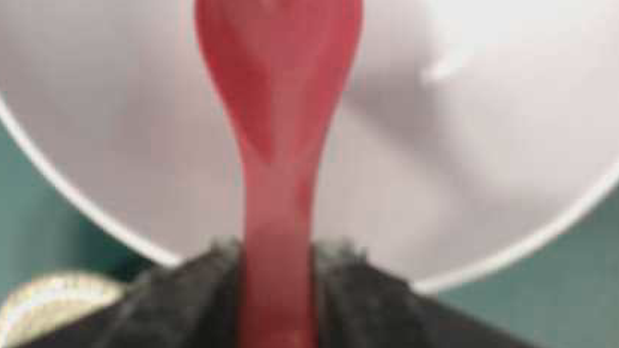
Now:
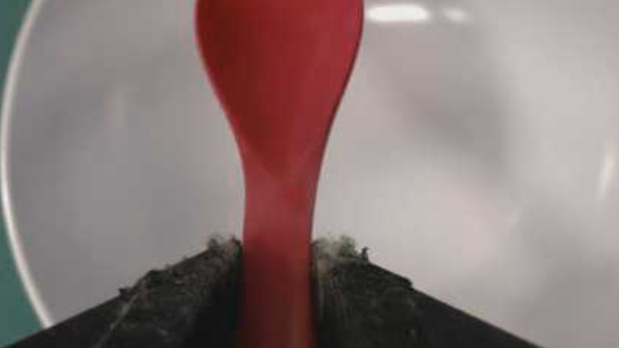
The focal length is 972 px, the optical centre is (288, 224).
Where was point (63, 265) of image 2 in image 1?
[12, 32]
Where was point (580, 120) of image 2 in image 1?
out of view
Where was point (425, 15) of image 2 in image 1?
out of view
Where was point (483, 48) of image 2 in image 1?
out of view
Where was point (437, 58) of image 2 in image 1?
out of view
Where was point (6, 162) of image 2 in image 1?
out of view
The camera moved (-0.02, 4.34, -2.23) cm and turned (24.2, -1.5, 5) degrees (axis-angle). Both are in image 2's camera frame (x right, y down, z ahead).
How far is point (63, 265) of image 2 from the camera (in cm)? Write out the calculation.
Match in image 1: (12, 32)
Lens distortion: small
With the camera's turn undone = (12, 32) rotated by (-24.2, 1.5, -5) degrees = (39, 472)
Disparity in y = 472 - 265 = 207 px
Pixels from centre = 472 - 224 = 248 px
Depth = (focal length * move down - pixels from centre * move ahead) / disparity = (972 * 4.34 - 248 * (-2.23)) / 207 = (4218.48 - (-553.04)) / 207 = 4771.52 / 207 = 23.1 cm
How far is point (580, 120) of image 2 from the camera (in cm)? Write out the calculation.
Match in image 1: out of view, so can't triangulate
Estimated depth ~ 23.2 cm
